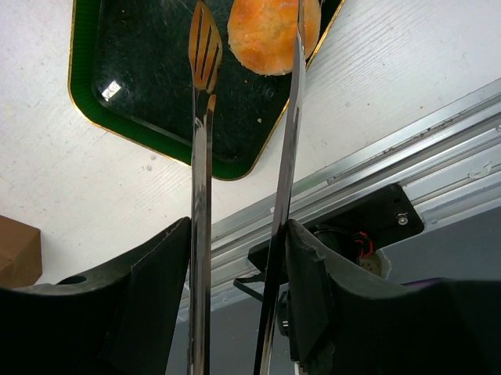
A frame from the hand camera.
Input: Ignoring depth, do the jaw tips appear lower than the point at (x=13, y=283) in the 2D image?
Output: No.
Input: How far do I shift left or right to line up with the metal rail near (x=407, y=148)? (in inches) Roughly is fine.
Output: Right: 6 in.
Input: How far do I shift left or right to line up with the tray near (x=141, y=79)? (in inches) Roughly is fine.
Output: Left: 4 in.
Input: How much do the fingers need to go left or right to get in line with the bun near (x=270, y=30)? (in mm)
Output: Right: 19 mm.
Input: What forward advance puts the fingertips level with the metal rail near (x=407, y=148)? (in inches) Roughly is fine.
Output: About 5 in.
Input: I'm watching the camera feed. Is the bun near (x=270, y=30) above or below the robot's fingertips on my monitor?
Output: Above.
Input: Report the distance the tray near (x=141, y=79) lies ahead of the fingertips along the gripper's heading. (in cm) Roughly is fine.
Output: About 17 cm.
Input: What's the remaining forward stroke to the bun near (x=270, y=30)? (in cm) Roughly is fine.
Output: About 13 cm.
